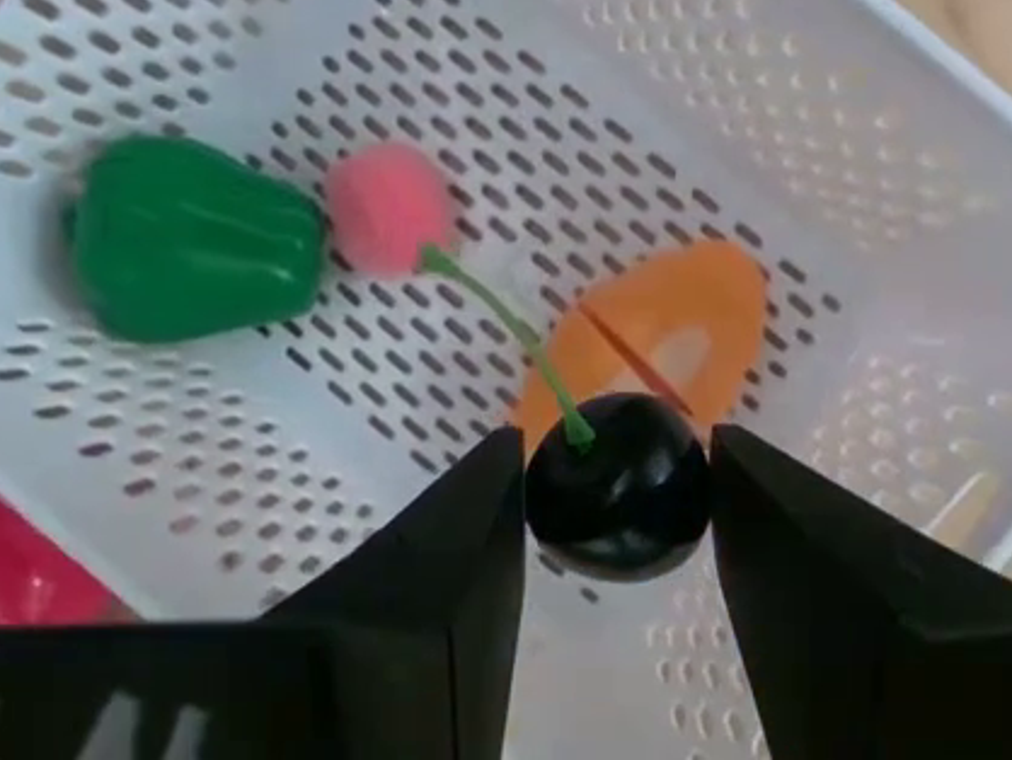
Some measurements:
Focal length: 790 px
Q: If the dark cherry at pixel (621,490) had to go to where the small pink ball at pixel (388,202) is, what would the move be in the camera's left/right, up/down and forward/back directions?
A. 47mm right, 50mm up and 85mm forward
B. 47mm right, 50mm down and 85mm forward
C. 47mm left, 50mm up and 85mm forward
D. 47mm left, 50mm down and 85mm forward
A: C. 47mm left, 50mm up and 85mm forward
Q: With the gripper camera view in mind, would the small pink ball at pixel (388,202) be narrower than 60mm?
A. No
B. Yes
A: B. Yes
